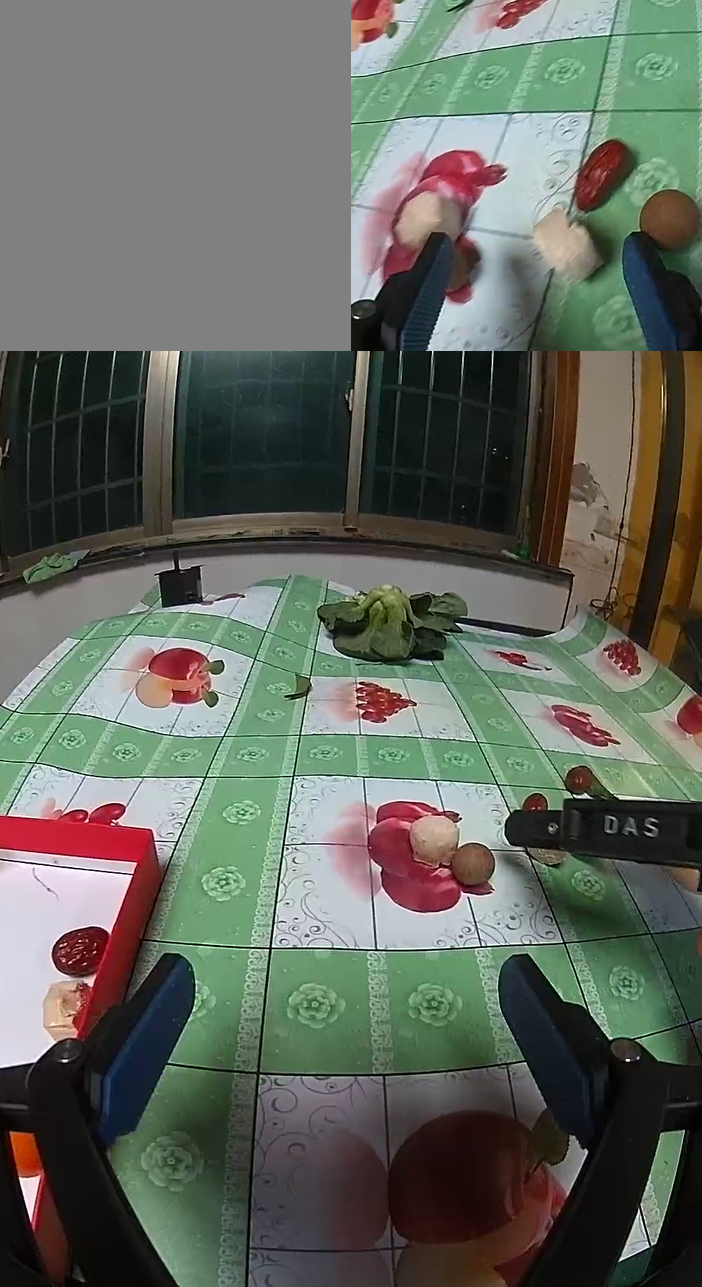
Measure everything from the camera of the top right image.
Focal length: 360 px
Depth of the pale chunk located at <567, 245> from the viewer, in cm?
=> 11.4 centimetres.
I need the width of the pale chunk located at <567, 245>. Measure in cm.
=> 1.8 centimetres.
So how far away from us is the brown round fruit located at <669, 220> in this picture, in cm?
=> 11.3 centimetres.
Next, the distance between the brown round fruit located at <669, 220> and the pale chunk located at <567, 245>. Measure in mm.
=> 35 millimetres.
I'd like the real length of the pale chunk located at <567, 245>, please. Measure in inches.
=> 1.0 inches.
